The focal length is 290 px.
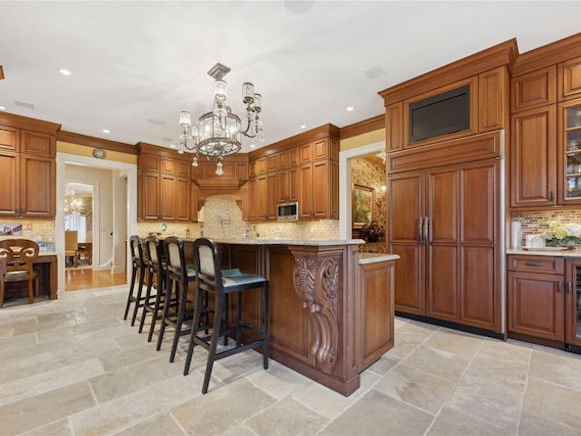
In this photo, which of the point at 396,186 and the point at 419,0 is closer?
the point at 419,0

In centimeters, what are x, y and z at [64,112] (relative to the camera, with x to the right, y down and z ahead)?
(-351, -164, 449)

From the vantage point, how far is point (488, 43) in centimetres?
282

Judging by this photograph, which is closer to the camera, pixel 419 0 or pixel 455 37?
pixel 419 0

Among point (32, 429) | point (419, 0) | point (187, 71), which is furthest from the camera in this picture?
point (187, 71)

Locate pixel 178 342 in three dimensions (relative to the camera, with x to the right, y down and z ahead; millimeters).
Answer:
(-1019, 1131, 2613)

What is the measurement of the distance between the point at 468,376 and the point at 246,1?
3.38m

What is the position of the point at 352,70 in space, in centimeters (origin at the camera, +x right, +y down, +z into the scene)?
(72, -170, 331)

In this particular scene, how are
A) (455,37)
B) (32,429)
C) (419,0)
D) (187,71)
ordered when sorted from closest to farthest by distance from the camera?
(32,429), (419,0), (455,37), (187,71)

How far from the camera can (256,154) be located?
6640mm

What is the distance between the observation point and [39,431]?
1.59 m

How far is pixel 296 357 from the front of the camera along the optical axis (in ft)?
7.34

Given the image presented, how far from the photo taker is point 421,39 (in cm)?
276

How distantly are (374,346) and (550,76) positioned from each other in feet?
10.6

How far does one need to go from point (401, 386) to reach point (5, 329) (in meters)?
4.21

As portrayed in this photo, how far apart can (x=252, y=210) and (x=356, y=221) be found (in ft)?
7.96

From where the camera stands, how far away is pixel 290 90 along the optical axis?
3.79 metres

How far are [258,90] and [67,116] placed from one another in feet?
10.8

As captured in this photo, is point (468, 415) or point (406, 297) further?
point (406, 297)

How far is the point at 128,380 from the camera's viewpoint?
83.7 inches

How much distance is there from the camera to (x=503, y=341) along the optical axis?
9.28 ft

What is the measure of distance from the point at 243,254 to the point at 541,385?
2.48 meters

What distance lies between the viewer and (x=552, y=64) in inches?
114
